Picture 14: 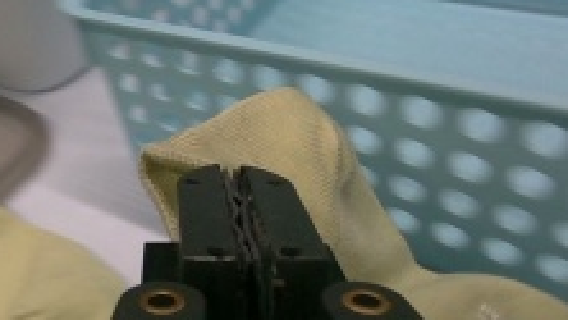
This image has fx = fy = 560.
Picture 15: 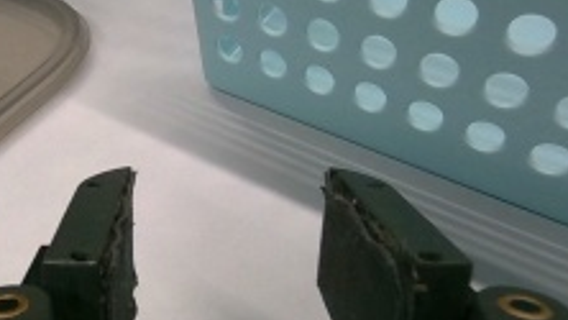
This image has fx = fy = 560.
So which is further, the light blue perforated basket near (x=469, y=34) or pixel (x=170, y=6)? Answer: Pixel (x=170, y=6)
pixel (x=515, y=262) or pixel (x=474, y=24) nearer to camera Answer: Pixel (x=474, y=24)
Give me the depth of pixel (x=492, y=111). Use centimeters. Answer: 14.3 centimetres
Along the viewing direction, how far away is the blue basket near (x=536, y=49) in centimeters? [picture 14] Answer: 30.2 centimetres
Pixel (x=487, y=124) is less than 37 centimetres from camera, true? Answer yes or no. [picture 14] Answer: Yes
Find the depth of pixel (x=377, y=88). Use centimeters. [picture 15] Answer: 15.4 centimetres
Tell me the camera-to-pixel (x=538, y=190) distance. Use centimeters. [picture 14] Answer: 16.2 centimetres
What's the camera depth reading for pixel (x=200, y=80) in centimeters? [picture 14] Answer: 18.8 centimetres
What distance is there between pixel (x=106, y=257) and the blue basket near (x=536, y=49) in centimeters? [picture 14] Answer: 23.1 centimetres
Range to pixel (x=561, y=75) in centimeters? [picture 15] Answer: 12.8 centimetres
